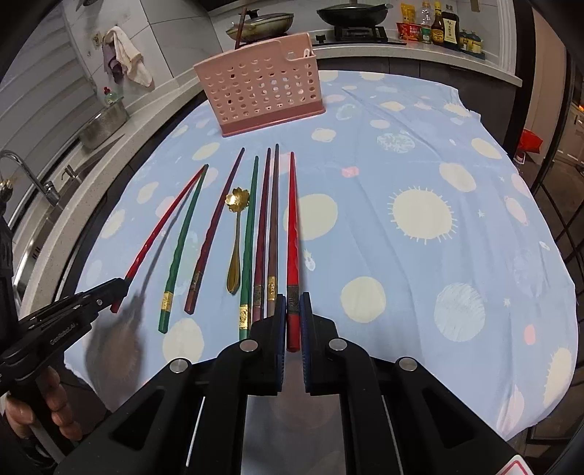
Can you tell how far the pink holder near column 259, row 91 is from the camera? 11.4 in
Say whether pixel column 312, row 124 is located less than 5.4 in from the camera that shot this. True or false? false
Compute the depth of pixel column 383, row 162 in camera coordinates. 9.1 in
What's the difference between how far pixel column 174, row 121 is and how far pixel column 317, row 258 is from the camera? 13.6 in
